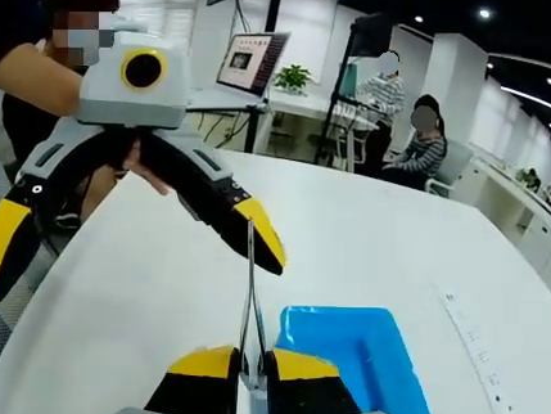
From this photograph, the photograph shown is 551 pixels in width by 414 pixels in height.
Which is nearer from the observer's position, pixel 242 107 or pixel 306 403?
pixel 306 403

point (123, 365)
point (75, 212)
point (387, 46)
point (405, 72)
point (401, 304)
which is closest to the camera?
point (123, 365)

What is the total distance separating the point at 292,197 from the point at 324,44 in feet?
13.836

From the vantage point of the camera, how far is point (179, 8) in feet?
10.906

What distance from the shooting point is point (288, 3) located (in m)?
3.398

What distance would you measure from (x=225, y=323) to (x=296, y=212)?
0.915ft

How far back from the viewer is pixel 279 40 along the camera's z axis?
71.9cm

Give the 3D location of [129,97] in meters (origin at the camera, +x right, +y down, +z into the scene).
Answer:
(-0.091, -0.071, 0.143)

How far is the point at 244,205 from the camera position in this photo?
164 millimetres

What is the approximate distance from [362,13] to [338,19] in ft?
1.567

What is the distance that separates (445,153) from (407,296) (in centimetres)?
180.5

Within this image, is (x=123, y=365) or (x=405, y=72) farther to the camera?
(x=405, y=72)

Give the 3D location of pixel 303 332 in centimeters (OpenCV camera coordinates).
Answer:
(2.9, 12.3, 24.6)

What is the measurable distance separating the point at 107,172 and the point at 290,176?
50.3 cm

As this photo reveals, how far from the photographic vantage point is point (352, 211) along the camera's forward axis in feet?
1.831

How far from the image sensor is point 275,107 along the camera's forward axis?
199.5cm

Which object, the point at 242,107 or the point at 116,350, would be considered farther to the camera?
the point at 242,107

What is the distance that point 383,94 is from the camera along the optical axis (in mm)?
1974

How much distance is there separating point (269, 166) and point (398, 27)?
14.742 feet

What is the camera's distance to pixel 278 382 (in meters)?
0.076

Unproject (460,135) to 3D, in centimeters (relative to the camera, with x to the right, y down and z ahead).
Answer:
(287.7, -114.8, 339.5)

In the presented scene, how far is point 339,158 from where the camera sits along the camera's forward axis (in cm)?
238.3

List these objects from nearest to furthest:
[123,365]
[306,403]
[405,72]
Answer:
[306,403] < [123,365] < [405,72]
